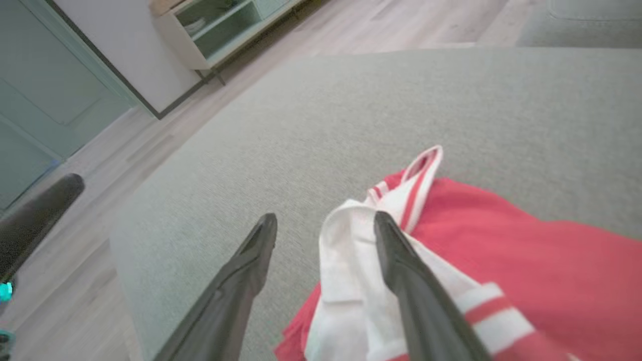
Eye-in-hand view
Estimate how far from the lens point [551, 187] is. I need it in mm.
146 millimetres.

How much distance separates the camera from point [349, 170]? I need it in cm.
23.3 centimetres.

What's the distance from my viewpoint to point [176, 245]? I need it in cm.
29.2 centimetres.

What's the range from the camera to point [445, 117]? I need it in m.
0.228 metres.

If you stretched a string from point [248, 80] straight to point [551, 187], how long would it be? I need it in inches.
79.8 inches.

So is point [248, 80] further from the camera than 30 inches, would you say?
Yes.

